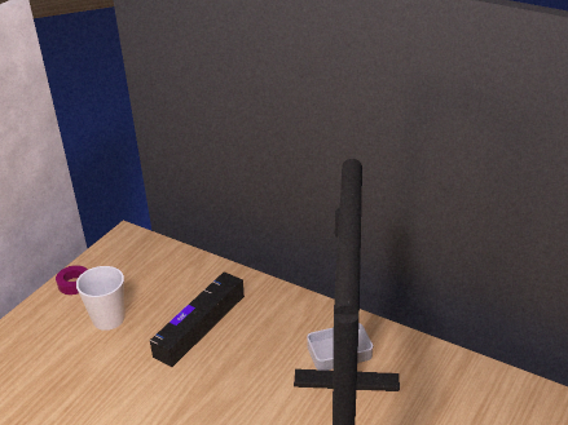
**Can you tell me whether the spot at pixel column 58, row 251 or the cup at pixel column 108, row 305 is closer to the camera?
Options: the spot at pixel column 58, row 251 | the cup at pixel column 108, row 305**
the cup at pixel column 108, row 305

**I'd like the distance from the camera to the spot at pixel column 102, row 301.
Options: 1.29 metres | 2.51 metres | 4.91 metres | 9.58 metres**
1.29 metres

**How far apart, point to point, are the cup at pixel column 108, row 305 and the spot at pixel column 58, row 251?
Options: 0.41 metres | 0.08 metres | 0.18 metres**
0.41 metres

